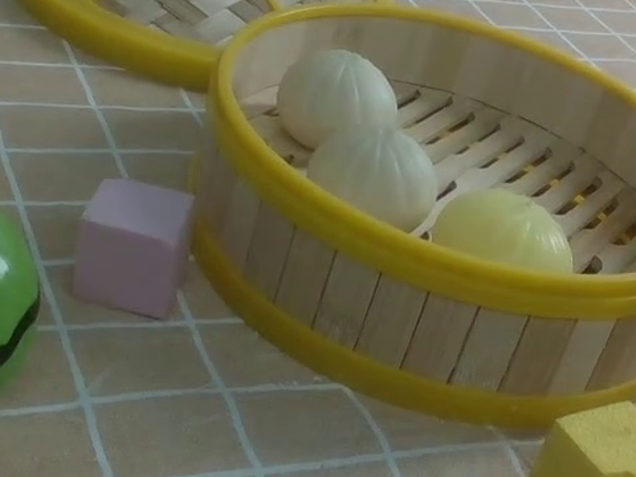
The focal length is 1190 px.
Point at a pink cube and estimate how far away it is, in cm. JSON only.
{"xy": [134, 224], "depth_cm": 42.3}
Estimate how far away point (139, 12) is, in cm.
60.1
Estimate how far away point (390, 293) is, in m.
0.412
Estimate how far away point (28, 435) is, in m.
0.376
